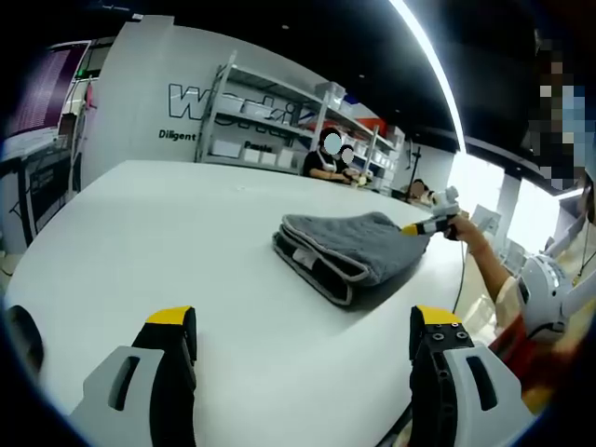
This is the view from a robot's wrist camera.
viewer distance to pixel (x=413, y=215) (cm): 107
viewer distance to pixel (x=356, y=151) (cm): 348
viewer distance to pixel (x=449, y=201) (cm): 40
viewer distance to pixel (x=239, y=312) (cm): 15
